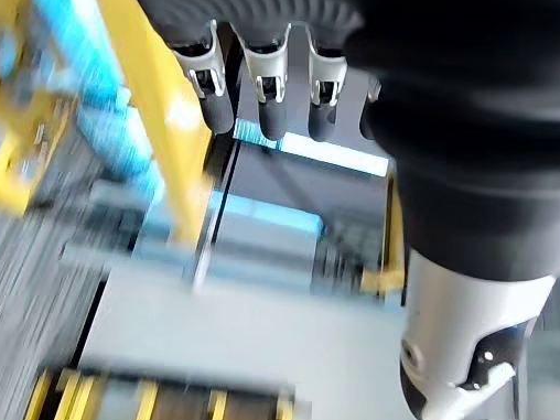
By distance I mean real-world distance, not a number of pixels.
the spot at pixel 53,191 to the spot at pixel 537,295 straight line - 162 cm
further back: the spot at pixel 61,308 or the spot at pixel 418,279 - the spot at pixel 61,308
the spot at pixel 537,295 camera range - 8 cm
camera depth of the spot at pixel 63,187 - 146 cm
